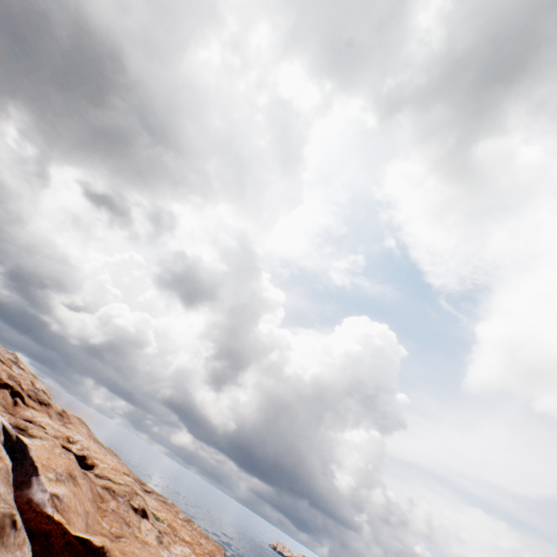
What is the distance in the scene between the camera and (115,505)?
2891 cm

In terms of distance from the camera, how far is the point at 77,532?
21.4 metres

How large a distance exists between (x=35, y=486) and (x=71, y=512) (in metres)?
3.63

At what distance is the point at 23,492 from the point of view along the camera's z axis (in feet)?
66.0

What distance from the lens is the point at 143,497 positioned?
34000 mm

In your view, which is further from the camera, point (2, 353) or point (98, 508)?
point (2, 353)

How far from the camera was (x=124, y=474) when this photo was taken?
3603cm

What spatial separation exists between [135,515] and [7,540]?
1962 cm

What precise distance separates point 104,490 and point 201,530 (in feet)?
106

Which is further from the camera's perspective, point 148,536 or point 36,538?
point 148,536

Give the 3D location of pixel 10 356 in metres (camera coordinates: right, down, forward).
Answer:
(-50.88, 14.76, 52.78)

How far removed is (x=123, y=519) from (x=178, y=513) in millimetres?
29266

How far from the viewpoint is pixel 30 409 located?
40.6 metres

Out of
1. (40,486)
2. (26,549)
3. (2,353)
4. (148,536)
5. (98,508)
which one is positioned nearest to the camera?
(26,549)

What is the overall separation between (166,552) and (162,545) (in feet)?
3.95

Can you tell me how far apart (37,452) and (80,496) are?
5.62 m

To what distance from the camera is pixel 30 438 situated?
25.0m

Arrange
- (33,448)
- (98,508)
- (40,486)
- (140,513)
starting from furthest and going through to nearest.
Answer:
(140,513) > (98,508) > (33,448) > (40,486)

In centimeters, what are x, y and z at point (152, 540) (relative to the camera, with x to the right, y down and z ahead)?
(-1306, 2716, 2892)

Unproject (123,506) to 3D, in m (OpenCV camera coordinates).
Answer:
(-16.50, 24.26, 29.58)

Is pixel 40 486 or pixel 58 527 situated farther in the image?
pixel 40 486

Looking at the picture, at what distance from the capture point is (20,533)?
15633 mm

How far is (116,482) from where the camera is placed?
31859 millimetres
